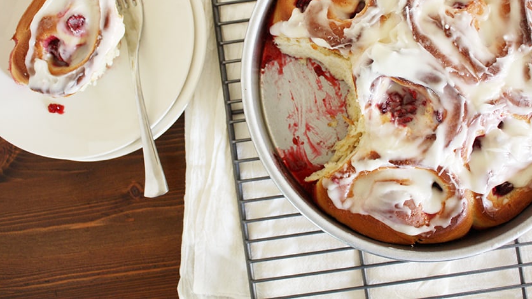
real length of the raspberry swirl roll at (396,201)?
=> Somewhere around 10 cm.
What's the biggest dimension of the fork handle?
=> close to 10 cm
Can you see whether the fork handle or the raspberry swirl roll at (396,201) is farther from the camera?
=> The fork handle is deeper.
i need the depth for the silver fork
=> Roughly 52 cm from the viewpoint.
